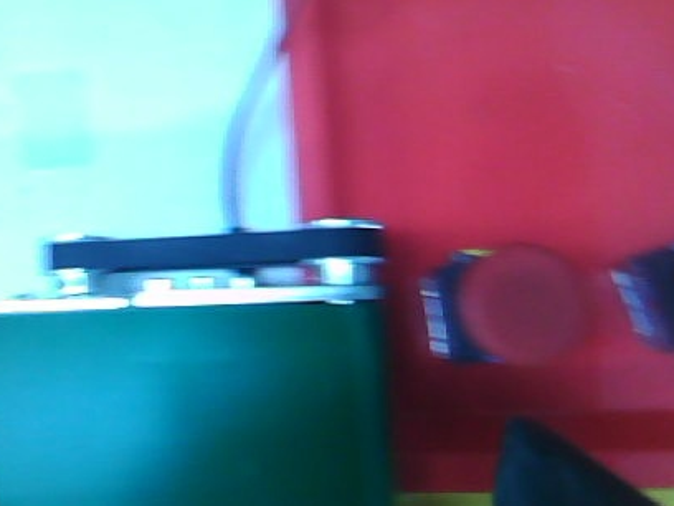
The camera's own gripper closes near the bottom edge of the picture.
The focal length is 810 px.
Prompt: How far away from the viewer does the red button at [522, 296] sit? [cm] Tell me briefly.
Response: About 24.8 cm from the camera.

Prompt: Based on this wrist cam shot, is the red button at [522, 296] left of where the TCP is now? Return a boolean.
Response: False

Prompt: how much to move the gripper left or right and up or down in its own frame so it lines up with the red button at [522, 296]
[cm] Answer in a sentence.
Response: You'd move 8.3 cm right and 2.4 cm down.

